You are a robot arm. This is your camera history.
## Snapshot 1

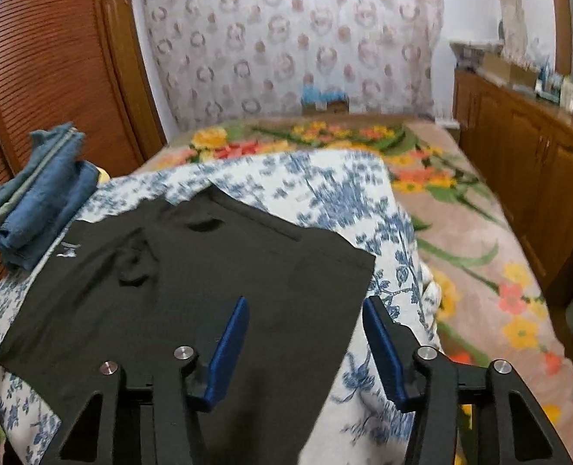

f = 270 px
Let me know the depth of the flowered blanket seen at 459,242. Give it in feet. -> 1.6
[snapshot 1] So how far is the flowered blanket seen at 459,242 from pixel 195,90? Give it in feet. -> 7.1
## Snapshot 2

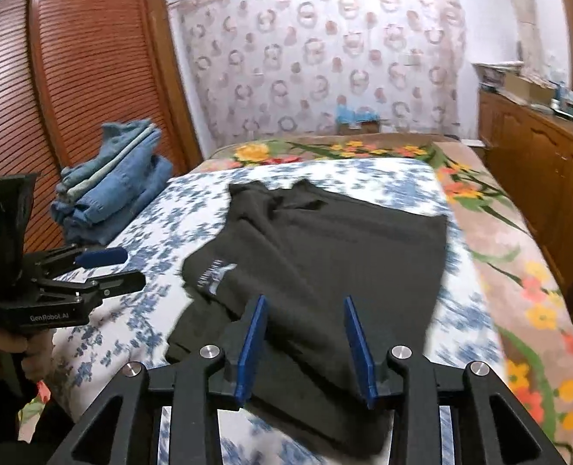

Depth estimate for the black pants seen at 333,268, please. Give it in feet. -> 0.8
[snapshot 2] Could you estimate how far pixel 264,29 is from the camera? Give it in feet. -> 5.6
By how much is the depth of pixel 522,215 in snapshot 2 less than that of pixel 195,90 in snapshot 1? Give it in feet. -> 2.6
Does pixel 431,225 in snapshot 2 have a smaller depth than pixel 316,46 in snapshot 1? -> yes
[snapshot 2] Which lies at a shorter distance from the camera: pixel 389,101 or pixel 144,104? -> pixel 144,104
